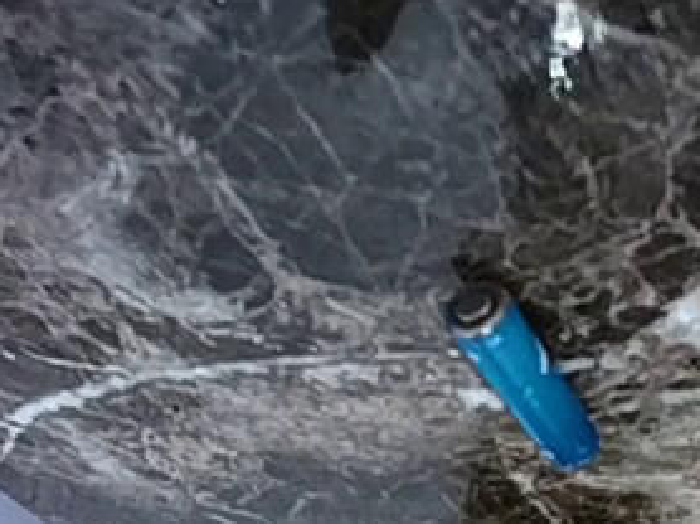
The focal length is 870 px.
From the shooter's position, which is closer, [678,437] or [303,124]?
[303,124]

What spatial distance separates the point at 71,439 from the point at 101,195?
0.103 metres

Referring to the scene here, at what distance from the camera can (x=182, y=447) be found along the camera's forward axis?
0.649ft

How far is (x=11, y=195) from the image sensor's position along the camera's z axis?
0.140 m

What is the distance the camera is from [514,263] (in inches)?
4.84

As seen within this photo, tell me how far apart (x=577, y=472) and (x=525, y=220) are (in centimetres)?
7.3

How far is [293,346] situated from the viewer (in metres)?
0.153

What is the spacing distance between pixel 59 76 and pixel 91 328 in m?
0.065

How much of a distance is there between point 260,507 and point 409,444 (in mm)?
61

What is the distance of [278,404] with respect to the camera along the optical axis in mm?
170

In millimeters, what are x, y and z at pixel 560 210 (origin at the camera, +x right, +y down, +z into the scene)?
(28, -7, 113)

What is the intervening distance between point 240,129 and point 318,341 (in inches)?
1.85

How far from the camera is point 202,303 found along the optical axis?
150mm

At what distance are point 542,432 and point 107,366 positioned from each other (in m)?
0.091

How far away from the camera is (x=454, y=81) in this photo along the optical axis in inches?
3.99

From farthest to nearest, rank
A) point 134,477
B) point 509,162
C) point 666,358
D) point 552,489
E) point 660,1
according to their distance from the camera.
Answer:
point 134,477 → point 552,489 → point 666,358 → point 509,162 → point 660,1

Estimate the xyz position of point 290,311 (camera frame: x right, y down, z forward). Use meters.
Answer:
(-0.010, 0.008, 0.145)

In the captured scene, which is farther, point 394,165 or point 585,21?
point 394,165

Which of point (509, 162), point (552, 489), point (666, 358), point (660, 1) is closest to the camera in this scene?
point (660, 1)

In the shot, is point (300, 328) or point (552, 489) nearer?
point (300, 328)

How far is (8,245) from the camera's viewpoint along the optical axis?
152mm

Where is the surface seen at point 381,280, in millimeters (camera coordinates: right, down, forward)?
(5, 3, 133)

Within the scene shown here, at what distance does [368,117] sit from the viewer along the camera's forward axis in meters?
0.108
